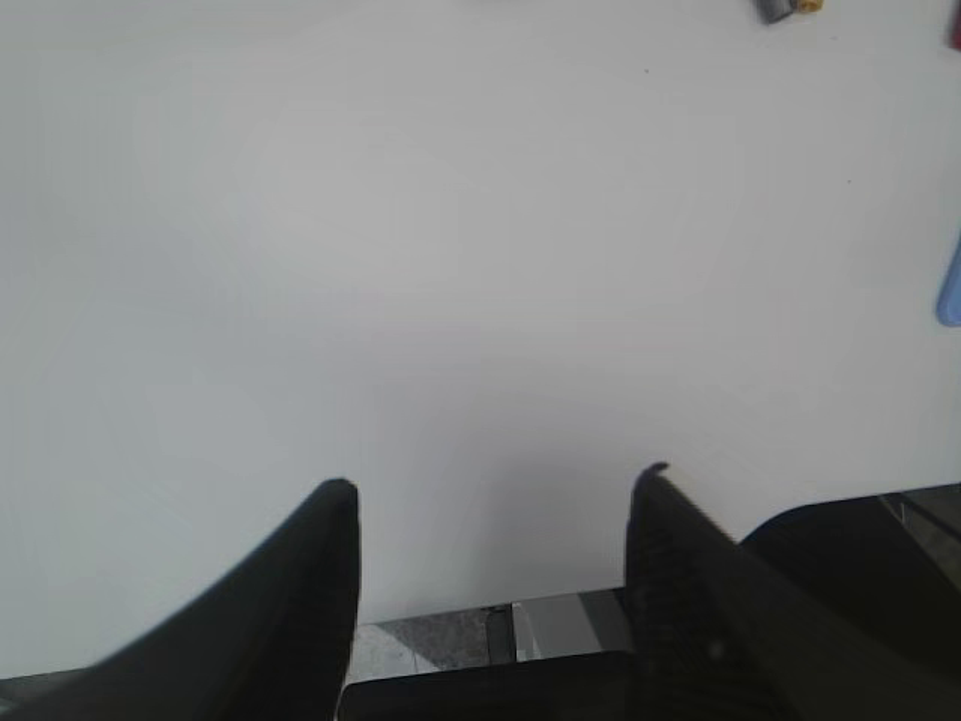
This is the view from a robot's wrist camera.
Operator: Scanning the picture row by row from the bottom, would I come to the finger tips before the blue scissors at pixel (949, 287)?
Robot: yes
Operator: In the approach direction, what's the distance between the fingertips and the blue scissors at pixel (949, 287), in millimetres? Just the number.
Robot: 213
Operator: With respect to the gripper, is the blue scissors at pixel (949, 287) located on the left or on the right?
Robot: right
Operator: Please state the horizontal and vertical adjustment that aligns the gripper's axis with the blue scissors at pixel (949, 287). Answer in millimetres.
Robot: 202 right, 24 down
